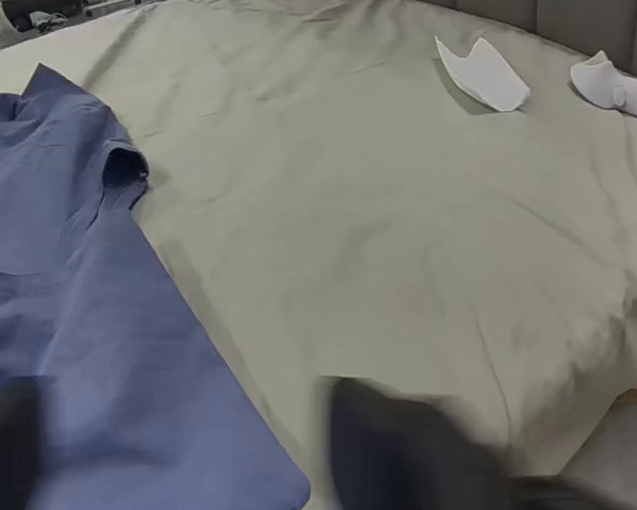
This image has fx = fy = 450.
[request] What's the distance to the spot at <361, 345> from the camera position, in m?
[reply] 0.232 metres.
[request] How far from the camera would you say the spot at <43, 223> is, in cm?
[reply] 29.6 centimetres.
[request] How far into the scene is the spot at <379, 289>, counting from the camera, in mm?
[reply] 260 millimetres.
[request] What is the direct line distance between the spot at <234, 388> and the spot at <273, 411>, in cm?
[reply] 2.1 centimetres.
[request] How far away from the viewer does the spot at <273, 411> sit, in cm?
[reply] 20.3 centimetres.
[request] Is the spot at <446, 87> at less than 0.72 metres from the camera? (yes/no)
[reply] Yes.
